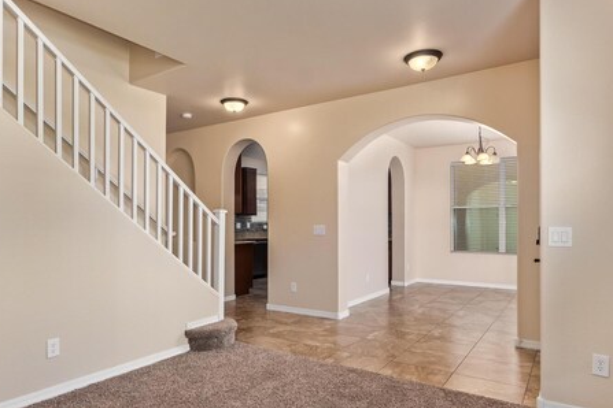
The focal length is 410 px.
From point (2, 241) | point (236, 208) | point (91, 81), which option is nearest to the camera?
point (2, 241)

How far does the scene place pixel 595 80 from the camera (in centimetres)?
261

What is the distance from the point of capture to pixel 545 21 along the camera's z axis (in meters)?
2.79

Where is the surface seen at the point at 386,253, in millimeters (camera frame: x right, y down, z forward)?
(1415, 909, 7413)

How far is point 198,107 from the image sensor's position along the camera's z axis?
17.9 feet

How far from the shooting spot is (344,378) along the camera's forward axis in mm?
3166

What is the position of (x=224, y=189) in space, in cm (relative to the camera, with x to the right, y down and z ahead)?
(-127, -21, 624)

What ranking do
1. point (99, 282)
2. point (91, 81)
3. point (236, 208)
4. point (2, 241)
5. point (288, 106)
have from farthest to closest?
point (236, 208)
point (288, 106)
point (91, 81)
point (99, 282)
point (2, 241)

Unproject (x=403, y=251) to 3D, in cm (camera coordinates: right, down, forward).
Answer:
(189, 94, 810)

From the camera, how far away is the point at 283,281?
5.69 m

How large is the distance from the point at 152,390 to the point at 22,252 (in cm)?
131

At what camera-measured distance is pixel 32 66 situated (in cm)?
351

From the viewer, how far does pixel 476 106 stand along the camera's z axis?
434 centimetres

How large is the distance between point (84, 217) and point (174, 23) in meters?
1.67

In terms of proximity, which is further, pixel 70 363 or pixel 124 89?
pixel 124 89

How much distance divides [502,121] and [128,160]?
384 cm

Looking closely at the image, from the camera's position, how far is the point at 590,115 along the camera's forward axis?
8.56 ft

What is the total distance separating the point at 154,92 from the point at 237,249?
3.09m

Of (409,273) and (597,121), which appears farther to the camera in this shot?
(409,273)

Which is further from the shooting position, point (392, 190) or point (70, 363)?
point (392, 190)

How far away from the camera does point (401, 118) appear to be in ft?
15.7

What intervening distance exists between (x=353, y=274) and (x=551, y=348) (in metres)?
3.65

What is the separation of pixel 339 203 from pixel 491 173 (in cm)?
422
